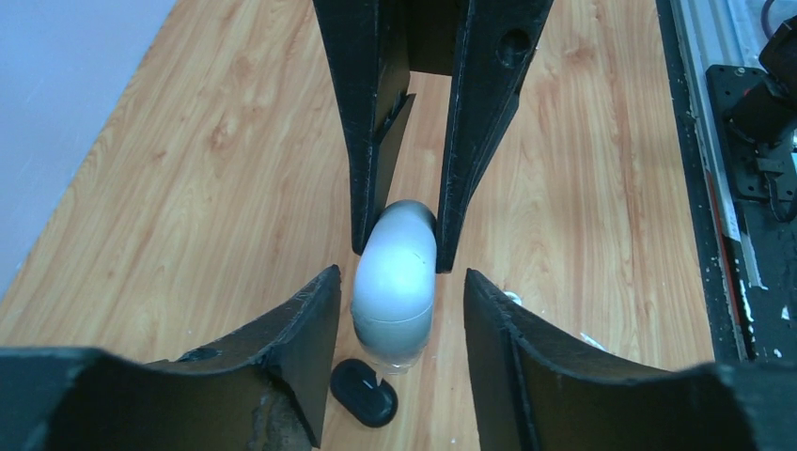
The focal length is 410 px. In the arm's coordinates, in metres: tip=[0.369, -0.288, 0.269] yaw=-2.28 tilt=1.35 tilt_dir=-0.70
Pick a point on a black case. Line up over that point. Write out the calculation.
Black case: at (363, 397)
Spot straight below the gripper: (402, 277)
Error right in the image ≈ -0.047 m
Error up in the image ≈ -0.026 m
Image right, in the arm's axes = (cos(yaw), sin(yaw)) = (cos(-2.28), sin(-2.28)) = (-0.651, -0.759)
Image up, in the arm's axes = (-sin(yaw), cos(yaw)) = (0.759, -0.651)
Move = error right × image right + error up × image up = -0.047 × (-0.651, -0.759) + (-0.026) × (0.759, -0.651) = (0.011, 0.053) m
New position = tip + move = (0.369, -0.288) + (0.011, 0.053) = (0.380, -0.235) m
Length of the move = √(0.011² + 0.053²) = 0.054 m
Lined up to begin with (within 0.02 m)? 0.054 ≥ 0.02, so no
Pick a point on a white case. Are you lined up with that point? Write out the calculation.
White case: at (395, 283)
Spot straight below the gripper: (402, 277)
Error right in the image ≈ 0.001 m
Error up in the image ≈ -0.015 m
Image right, in the arm's axes = (cos(yaw), sin(yaw)) = (cos(-2.28), sin(-2.28)) = (-0.651, -0.759)
Image up, in the arm's axes = (-sin(yaw), cos(yaw)) = (0.759, -0.651)
Move = error right × image right + error up × image up = 0.001 × (-0.651, -0.759) + (-0.015) × (0.759, -0.651) = (-0.012, 0.009) m
New position = tip + move = (0.369, -0.288) + (-0.012, 0.009) = (0.357, -0.279) m
Length of the move = √((-0.012)² + 0.009²) = 0.015 m
Lined up (within 0.02 m)? 0.015 < 0.02, so yes
